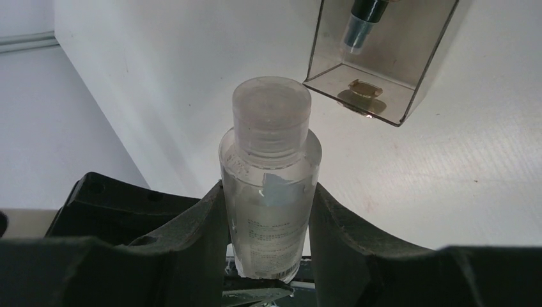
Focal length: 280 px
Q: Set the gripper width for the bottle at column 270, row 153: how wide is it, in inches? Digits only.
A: 1.5
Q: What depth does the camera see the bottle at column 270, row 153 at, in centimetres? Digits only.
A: 9.6
